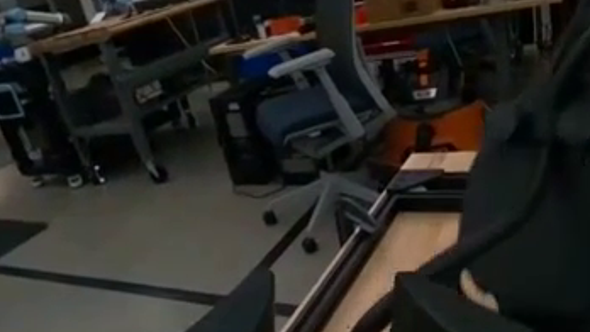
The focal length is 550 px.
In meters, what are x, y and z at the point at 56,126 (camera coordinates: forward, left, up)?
(3.718, 1.601, 0.264)

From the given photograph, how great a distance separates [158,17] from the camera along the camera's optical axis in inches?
140.29

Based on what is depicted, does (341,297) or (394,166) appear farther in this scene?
(394,166)

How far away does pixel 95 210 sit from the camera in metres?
3.319

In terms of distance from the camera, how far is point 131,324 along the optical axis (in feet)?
6.865

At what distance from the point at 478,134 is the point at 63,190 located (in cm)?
282.3

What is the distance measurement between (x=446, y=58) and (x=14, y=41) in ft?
8.910

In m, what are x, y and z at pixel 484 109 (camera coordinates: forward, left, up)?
(2.490, -0.852, 0.254)

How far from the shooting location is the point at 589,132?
0.565ft

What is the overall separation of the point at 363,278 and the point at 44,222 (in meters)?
3.183

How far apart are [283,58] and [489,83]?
3.309 feet

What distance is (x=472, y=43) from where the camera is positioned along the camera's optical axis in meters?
2.781

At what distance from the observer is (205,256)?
8.114 feet

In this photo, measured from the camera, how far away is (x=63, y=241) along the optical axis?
2.996 metres

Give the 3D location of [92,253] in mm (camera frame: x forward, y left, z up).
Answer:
(2774, 1032, -446)

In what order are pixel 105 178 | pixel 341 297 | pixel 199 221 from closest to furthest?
pixel 341 297
pixel 199 221
pixel 105 178

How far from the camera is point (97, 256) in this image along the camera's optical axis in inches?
107.12

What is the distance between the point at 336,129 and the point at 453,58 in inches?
28.45

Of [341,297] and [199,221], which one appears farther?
[199,221]

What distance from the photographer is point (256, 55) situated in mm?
2523

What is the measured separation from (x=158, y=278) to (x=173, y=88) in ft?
6.198

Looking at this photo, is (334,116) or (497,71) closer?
(334,116)

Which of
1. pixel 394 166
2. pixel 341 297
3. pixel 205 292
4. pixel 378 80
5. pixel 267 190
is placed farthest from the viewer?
pixel 267 190
